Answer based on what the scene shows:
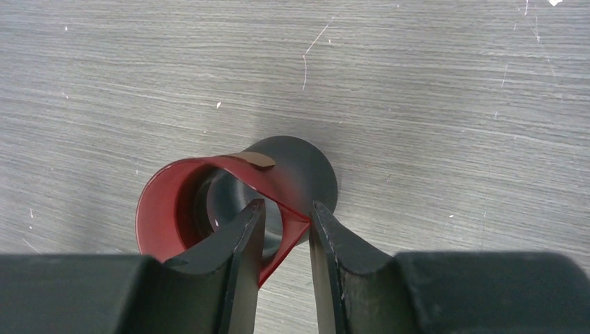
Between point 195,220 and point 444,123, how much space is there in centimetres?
18.8

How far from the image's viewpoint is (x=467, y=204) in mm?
223

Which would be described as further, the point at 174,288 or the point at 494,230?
the point at 494,230

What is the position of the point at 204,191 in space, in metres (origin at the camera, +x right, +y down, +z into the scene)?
(-0.050, 0.012, 0.171)

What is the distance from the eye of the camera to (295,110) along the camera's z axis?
10.03 inches

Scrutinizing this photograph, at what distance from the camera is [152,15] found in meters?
0.288

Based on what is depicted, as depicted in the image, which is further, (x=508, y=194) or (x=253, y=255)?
(x=508, y=194)

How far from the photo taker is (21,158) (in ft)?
1.136

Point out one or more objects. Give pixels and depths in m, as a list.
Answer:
- black dripper [309,170]: 0.232 m
- red cone filter [167,209]: 0.150 m

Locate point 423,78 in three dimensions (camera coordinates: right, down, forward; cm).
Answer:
(10.0, -6.9, 22.6)

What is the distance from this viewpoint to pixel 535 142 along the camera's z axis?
20.9cm

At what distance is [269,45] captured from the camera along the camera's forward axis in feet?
0.846

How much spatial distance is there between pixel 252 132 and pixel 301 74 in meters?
0.065

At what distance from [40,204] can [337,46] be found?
36.8cm

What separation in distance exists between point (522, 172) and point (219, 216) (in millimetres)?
211

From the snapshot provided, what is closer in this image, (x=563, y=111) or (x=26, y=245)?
(x=563, y=111)

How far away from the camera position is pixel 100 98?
0.310 m

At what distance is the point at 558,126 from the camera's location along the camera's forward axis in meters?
0.205
